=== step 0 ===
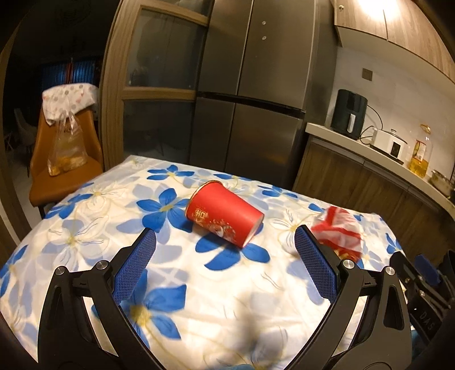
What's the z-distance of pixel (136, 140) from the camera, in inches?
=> 37.2
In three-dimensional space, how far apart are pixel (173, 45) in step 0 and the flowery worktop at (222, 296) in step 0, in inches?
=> 48.8
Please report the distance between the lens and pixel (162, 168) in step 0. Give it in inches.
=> 15.5
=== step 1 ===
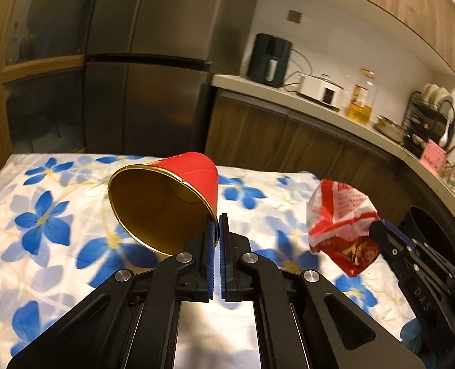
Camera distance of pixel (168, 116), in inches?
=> 29.4
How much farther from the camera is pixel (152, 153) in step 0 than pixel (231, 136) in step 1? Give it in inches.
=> 8.7
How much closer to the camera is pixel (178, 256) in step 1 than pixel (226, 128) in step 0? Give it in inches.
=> 34.3
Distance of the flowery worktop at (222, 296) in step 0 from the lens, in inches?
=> 5.9
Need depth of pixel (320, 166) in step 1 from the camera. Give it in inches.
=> 32.8
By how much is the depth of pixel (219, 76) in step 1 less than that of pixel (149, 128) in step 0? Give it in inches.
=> 10.3
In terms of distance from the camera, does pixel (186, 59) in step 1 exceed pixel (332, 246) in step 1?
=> yep
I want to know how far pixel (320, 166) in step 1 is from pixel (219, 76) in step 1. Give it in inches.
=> 23.2
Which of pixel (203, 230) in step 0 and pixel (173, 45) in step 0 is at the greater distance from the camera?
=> pixel (173, 45) in step 0
